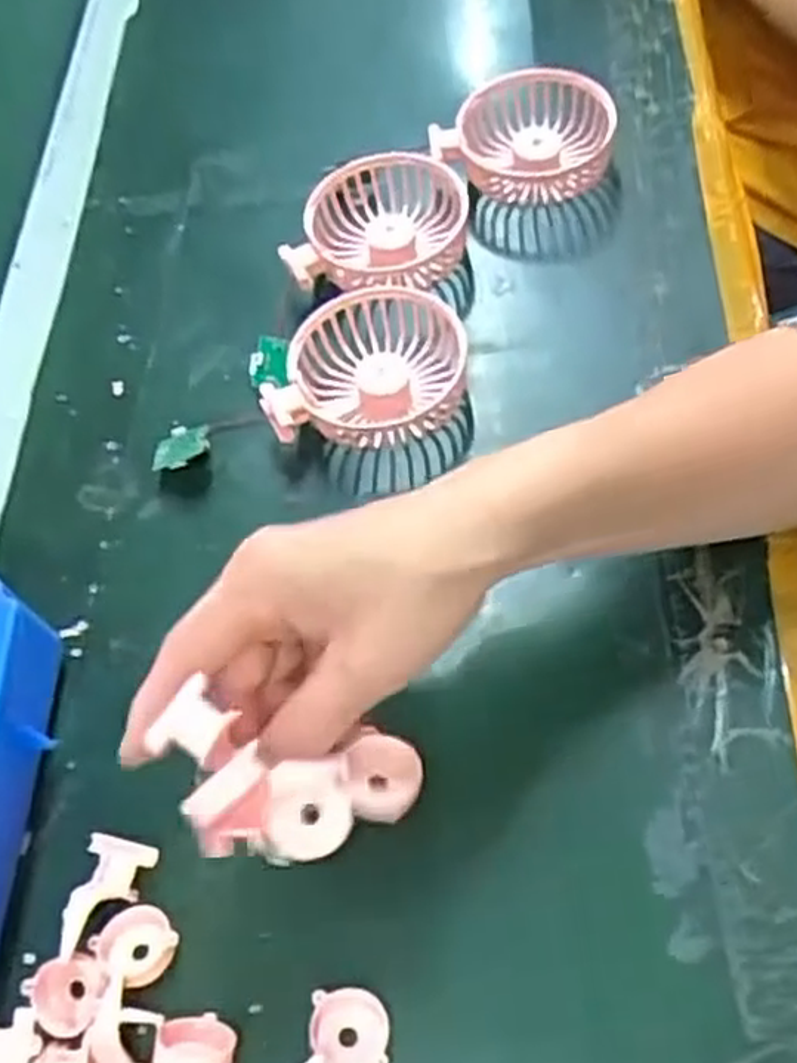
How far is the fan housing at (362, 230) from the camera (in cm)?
57.3
